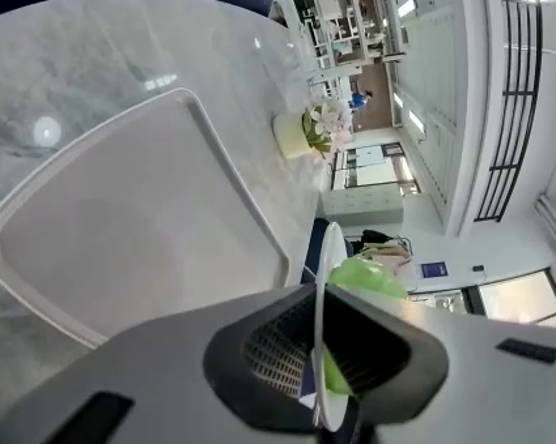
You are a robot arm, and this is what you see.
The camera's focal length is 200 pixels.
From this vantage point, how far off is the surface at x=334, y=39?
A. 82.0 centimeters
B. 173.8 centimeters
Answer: B. 173.8 centimeters
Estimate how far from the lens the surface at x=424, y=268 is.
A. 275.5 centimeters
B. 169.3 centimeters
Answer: A. 275.5 centimeters
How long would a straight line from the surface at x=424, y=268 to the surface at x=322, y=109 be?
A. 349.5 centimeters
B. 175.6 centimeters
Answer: A. 349.5 centimeters
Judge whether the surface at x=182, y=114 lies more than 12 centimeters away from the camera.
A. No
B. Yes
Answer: B. Yes
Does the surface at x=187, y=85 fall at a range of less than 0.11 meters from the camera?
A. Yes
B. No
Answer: B. No
